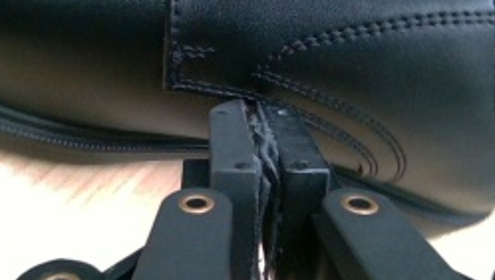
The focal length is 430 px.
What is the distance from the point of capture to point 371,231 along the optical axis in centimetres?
6.8

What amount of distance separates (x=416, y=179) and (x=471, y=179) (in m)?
0.020

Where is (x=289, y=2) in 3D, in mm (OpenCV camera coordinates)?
(11, -38, 121)

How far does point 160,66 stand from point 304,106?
4.4 cm

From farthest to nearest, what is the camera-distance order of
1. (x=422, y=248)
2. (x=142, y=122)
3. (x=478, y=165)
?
(x=478, y=165) > (x=142, y=122) > (x=422, y=248)

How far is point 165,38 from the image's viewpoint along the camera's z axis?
0.119 m

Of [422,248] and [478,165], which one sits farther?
[478,165]

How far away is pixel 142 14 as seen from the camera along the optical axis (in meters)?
0.116

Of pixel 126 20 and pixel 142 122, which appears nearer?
pixel 126 20

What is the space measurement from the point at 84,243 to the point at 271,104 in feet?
0.232

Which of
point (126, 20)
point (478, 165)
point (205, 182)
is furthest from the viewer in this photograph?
point (478, 165)

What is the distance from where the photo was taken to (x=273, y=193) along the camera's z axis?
8.6cm

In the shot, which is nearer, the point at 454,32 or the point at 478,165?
the point at 454,32

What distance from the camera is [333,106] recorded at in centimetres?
13.4

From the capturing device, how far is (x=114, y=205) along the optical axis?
0.452 feet

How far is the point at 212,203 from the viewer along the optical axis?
7.4 centimetres

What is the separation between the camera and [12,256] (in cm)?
11.8

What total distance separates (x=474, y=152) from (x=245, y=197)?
0.105 metres

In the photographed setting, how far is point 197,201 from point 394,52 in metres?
0.081

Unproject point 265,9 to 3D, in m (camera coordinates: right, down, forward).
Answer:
(0.005, -0.037, 0.121)

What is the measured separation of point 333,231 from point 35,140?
3.91 inches

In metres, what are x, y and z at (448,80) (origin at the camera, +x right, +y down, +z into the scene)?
(0.059, -0.018, 0.133)

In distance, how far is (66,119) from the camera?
0.133 metres
